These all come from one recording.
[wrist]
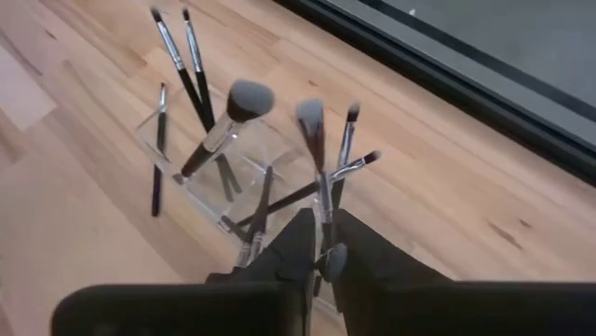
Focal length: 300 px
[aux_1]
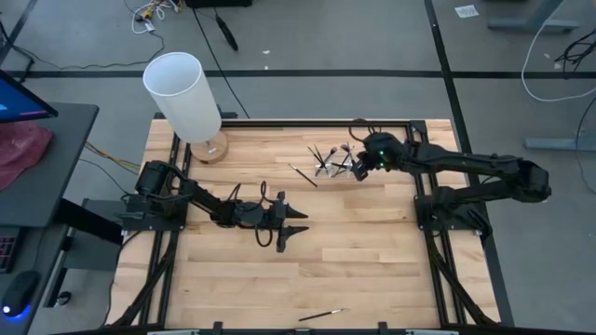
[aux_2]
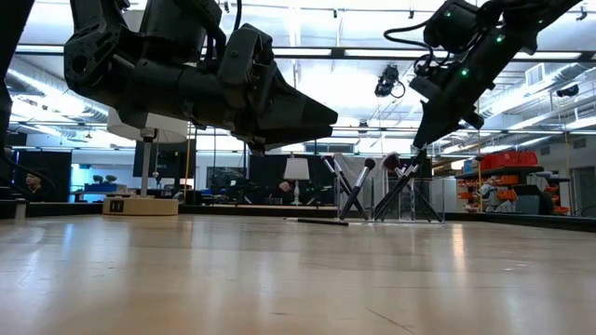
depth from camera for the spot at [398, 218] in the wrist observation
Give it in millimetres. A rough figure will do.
Relative to the camera, the spot at [398, 218] in the wrist observation sits at a depth of 252 mm.
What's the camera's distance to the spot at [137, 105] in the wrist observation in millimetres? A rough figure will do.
The estimated depth of the spot at [137, 105] in the wrist observation from the camera is 309 mm.
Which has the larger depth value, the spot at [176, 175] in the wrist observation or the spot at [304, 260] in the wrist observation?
Between the spot at [176, 175] in the wrist observation and the spot at [304, 260] in the wrist observation, the greater distance from the camera belongs to the spot at [176, 175] in the wrist observation.
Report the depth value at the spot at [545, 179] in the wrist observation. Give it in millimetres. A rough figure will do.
The spot at [545, 179] in the wrist observation has a depth from the camera of 259 mm.
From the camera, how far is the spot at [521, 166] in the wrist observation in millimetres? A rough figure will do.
The image puts the spot at [521, 166] in the wrist observation at a depth of 265 mm.
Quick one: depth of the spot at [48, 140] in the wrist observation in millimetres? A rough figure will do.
The z-distance from the camera to the spot at [48, 140] in the wrist observation is 297 mm.
